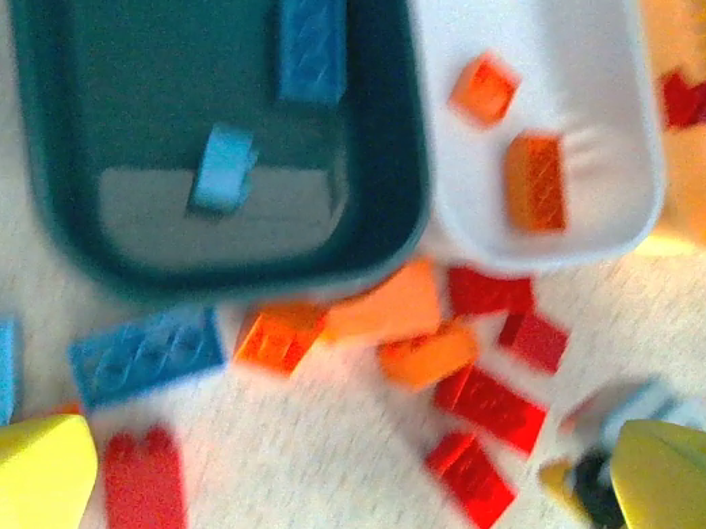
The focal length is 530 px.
Prompt: If the camera image is displayed rotated a half-turn, which side, left or right, would the red lego near column 457, row 461 be on relative to the red block near column 147, row 513?
Response: Left

Prompt: Suppose the red lego near column 457, row 461 and the red block near column 147, row 513 swapped positions. From the camera's view, which side of the red lego near column 457, row 461 would the red block near column 147, row 513 sit on, right or left?
Response: Right

